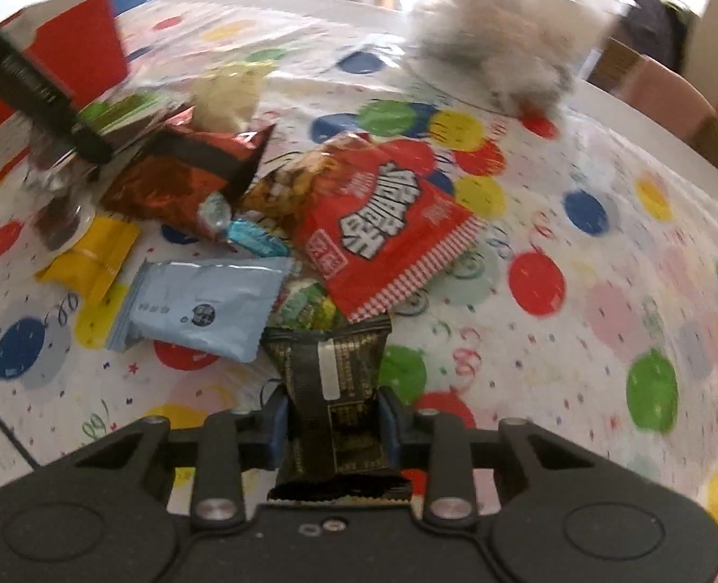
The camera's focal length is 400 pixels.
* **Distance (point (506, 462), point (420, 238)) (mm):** 141
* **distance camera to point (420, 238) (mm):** 204
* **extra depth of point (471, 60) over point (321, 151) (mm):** 117
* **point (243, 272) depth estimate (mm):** 188
